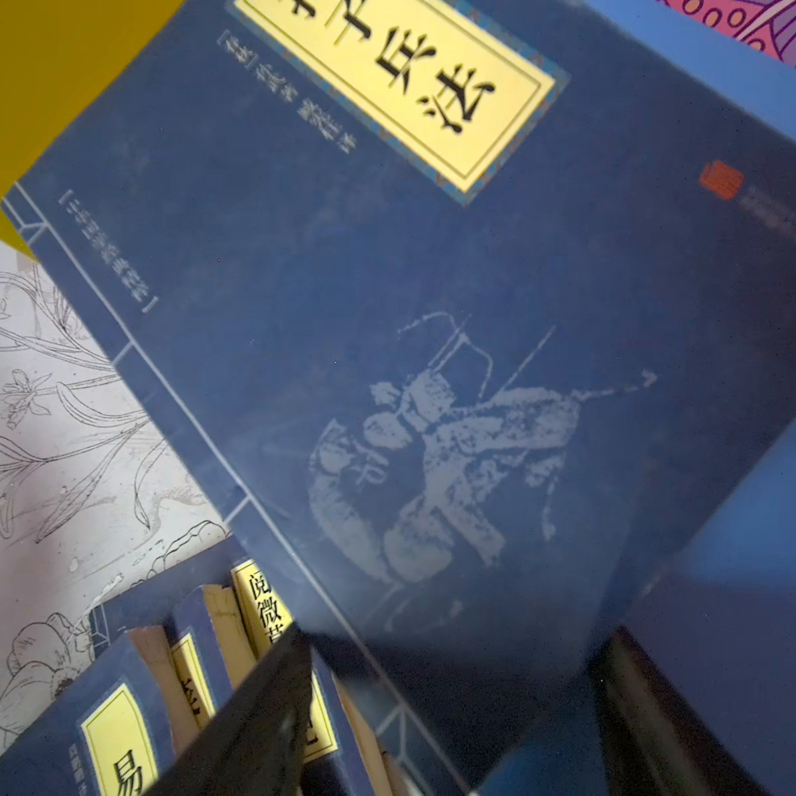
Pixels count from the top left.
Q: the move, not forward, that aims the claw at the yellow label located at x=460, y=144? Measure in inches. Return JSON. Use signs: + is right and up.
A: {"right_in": 0.1, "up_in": 3.5}
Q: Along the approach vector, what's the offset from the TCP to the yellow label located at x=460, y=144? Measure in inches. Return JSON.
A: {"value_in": 1.9}
